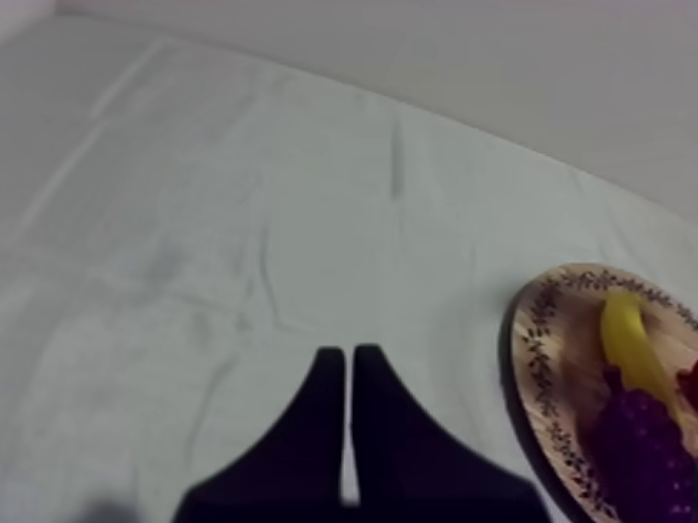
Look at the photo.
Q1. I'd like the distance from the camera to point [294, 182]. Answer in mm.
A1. 478 mm.

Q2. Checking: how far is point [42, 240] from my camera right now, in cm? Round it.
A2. 36 cm.

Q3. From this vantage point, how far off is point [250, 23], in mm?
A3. 620 mm.

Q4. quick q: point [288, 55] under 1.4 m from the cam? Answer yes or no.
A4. Yes.

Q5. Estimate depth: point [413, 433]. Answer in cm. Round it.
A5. 8 cm.

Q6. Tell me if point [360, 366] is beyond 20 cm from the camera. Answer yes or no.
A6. No.

